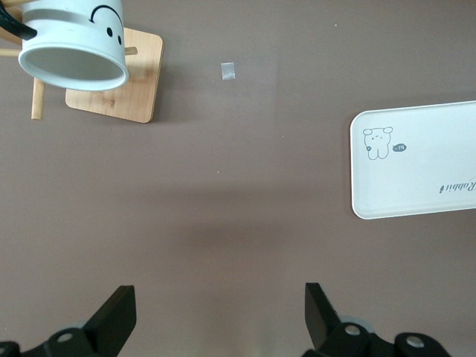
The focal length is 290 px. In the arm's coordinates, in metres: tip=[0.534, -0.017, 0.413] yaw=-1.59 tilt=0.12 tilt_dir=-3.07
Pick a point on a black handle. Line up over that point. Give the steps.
Black handle: at (25, 35)
Where the gripper would land: (232, 170)
Error right in the image ~ -0.163 m
Error up in the image ~ 0.167 m
Image right, in the arm's axes = (cos(yaw), sin(yaw)) = (cos(-1.59), sin(-1.59)) = (-0.019, -1.000)
Image up, in the arm's axes = (-sin(yaw), cos(yaw)) = (1.000, -0.019)
Move = error right * image right + error up * image up = -0.163 * (-0.019, -1.000) + 0.167 * (1.000, -0.019) = (0.170, 0.160) m
Goal = tip + move = (0.534, -0.017) + (0.170, 0.160) = (0.704, 0.143) m
Length of the move = sqrt(0.170**2 + 0.160**2) = 0.233 m
Lined up already (within 0.02 m)? 0.233 >= 0.02, so no
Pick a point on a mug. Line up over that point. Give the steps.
Mug: at (90, 33)
Where the gripper would land: (232, 170)
Error right in the image ~ -0.119 m
Error up in the image ~ 0.174 m
Image right, in the arm's axes = (cos(yaw), sin(yaw)) = (cos(-1.59), sin(-1.59)) = (-0.019, -1.000)
Image up, in the arm's axes = (-sin(yaw), cos(yaw)) = (1.000, -0.019)
Move = error right * image right + error up * image up = -0.119 * (-0.019, -1.000) + 0.174 * (1.000, -0.019) = (0.176, 0.116) m
Goal = tip + move = (0.534, -0.017) + (0.176, 0.116) = (0.710, 0.099) m
Length of the move = sqrt(0.176**2 + 0.116**2) = 0.211 m
Lined up already (within 0.02 m)? 0.211 >= 0.02, so no
